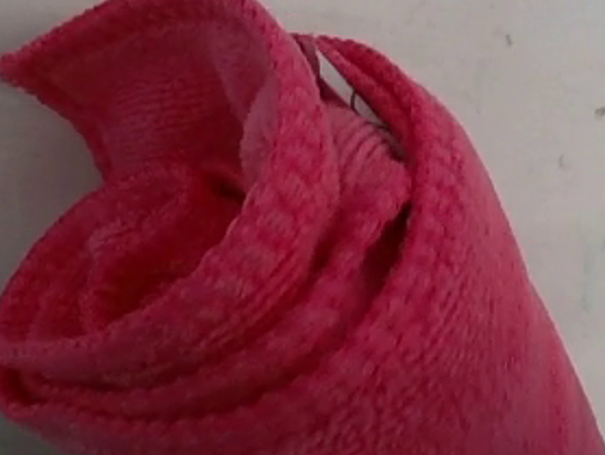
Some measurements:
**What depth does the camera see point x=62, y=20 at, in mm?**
147

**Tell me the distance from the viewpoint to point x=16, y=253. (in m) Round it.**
0.15

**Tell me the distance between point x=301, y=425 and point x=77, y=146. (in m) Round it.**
0.08

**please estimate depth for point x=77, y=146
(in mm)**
152

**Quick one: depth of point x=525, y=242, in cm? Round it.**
20

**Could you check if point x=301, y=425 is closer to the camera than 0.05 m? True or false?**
false

